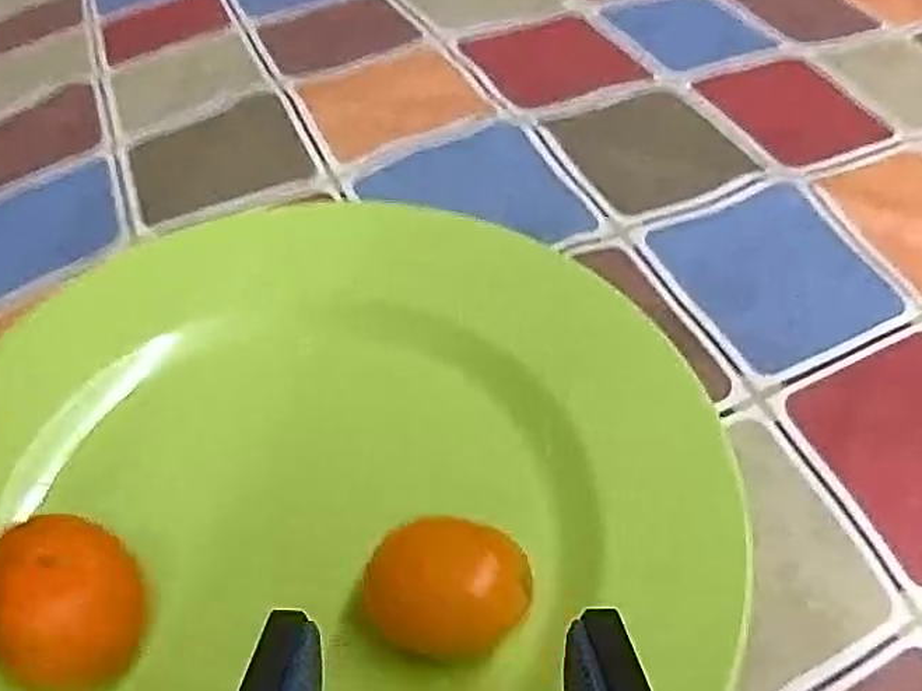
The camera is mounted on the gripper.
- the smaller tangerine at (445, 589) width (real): 3.5cm.
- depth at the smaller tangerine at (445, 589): 17.1cm.
